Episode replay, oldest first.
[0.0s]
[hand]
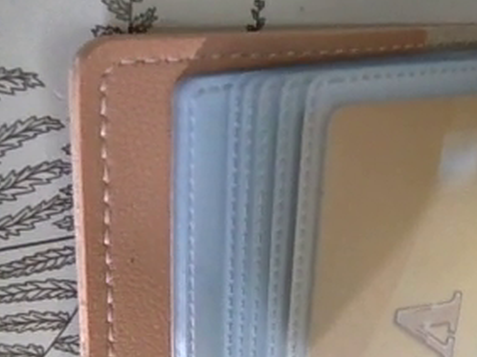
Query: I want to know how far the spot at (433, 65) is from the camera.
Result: The spot at (433, 65) lies at roughly 10.0 centimeters from the camera.
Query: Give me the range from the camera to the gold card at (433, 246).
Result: Seen from the camera, the gold card at (433, 246) lies at a depth of 11.1 centimeters.
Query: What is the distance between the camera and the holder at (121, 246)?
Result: In this image, the depth of the holder at (121, 246) is roughly 9.1 centimeters.
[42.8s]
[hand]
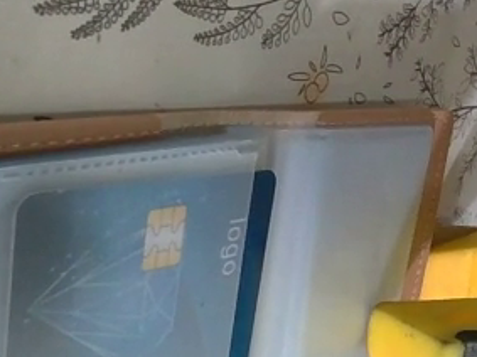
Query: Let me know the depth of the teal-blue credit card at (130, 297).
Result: The teal-blue credit card at (130, 297) is at a depth of 11.8 centimeters.
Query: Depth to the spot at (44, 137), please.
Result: The spot at (44, 137) sits 10.1 centimeters from the camera.
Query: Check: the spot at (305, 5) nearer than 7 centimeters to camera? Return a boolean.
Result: False
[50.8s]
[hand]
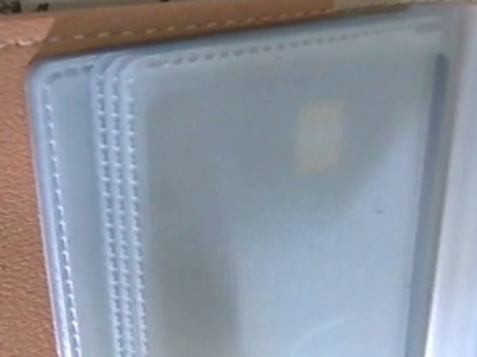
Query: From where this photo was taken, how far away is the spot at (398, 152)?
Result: From the viewpoint of this photo, the spot at (398, 152) is 10.5 centimeters away.
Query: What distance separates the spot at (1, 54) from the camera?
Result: From where the picture was taken, the spot at (1, 54) is about 7.4 centimeters away.
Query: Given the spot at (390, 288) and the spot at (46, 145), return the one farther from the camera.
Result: Of the spot at (390, 288) and the spot at (46, 145), the camera is farther from the spot at (390, 288).
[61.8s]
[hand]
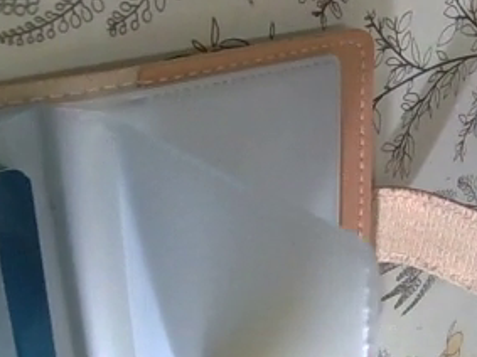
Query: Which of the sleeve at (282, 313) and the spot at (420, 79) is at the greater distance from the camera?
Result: Of the sleeve at (282, 313) and the spot at (420, 79), the more distant from the viewpoint is the spot at (420, 79).
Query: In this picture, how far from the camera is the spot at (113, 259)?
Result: The camera sees the spot at (113, 259) at a depth of 11.1 centimeters.
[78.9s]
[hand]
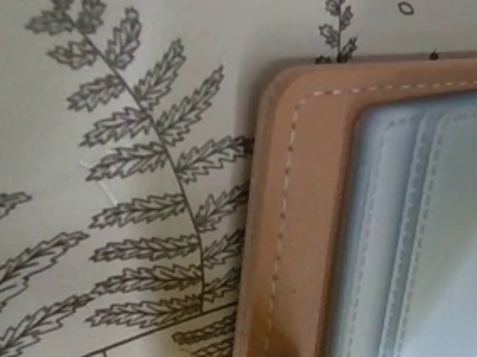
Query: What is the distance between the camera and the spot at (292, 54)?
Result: The camera is separated from the spot at (292, 54) by 7.9 centimeters.
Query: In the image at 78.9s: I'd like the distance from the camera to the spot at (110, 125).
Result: Judging by eye, the spot at (110, 125) is 6.9 centimeters from the camera.
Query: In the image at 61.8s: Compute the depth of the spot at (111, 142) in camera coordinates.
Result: Looking through the camera, the spot at (111, 142) is about 10.5 centimeters away.
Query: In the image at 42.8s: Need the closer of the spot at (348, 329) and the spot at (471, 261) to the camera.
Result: Between the spot at (348, 329) and the spot at (471, 261), the lens is nearest to the spot at (348, 329).
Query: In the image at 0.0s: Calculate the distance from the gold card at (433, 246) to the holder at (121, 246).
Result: The Euclidean distance from the gold card at (433, 246) to the holder at (121, 246) measures 5.3 centimeters.
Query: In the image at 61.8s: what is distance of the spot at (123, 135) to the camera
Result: The spot at (123, 135) sits 10.5 centimeters from the camera.
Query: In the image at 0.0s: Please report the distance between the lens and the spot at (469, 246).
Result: The spot at (469, 246) has a depth from the camera of 11.6 centimeters.
